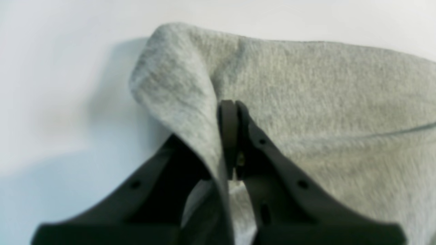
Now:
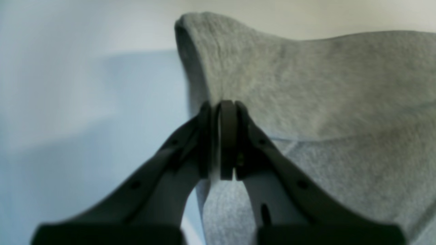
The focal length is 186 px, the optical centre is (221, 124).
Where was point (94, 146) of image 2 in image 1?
out of view
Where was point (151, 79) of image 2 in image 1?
[49, 70]
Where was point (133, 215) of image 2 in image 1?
on the gripper
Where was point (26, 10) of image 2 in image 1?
out of view
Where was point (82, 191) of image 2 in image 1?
out of view
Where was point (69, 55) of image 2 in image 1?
out of view
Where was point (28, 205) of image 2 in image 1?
out of view
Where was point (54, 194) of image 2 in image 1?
out of view
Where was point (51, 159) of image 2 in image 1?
out of view
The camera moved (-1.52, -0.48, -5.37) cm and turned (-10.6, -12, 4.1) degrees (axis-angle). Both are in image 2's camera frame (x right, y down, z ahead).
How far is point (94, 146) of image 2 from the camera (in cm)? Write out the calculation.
Match in image 1: out of view, so can't triangulate
Depth ≈ 18.6 cm
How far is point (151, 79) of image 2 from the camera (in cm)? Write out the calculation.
Match in image 1: (49, 70)
Lens distortion: small
Without the rotation = (49, 70) rotated by (10.6, 12, -4.1) degrees = (99, 52)
Disparity in x = 99 - 151 = -52 px
Pixels from centre = 99 - 221 = -122 px
Depth = (focal length · move right - pixels from centre · move ahead) / disparity = (186 · (-1.52) - (-122) · (-5.37)) / (-52) = (-282.72 - 655.14) / (-52) = -937.86 / (-52) = 18.0 cm
